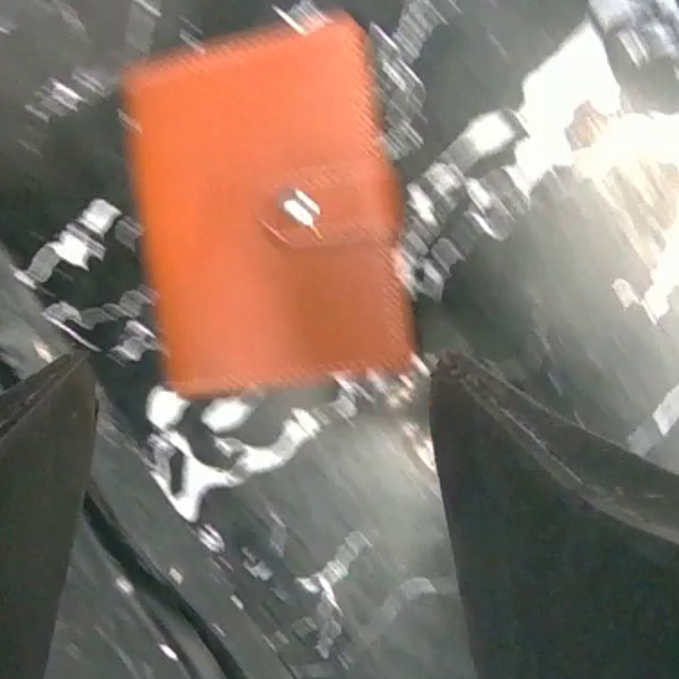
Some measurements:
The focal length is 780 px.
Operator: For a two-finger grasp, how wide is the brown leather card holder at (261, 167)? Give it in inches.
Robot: Roughly 3.2 in.
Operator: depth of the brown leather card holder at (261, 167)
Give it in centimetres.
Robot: It's 23.5 cm away.
